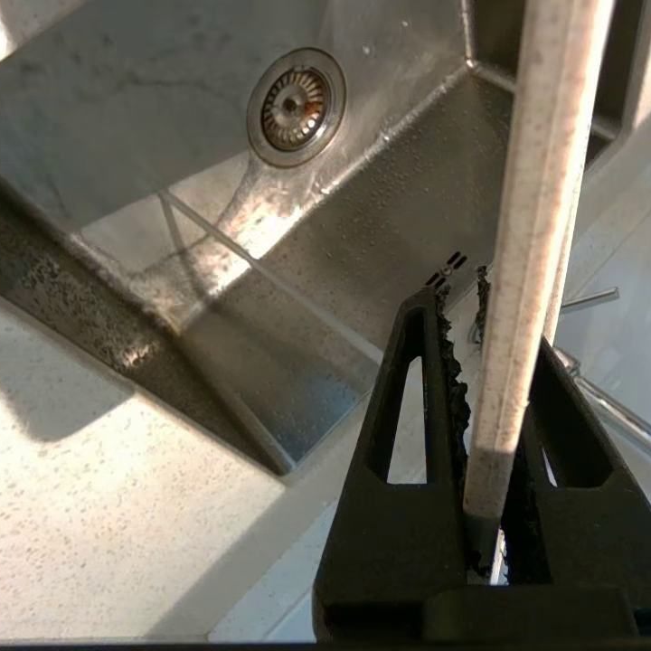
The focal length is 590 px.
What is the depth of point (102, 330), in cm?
34.9
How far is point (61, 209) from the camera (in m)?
0.435
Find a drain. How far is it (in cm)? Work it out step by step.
Position in the image: (299, 93)
Opposite edges: (262, 158), (330, 57)
Size in the image = sqrt((330 - 262)**2 + (158 - 57)**2) = 122 px
Real size ~ 11.4 cm
Distance from the camera = focal length * real size / size in the image = 590 * 11.4 / 122 = 55.1 cm
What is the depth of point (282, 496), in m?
0.502
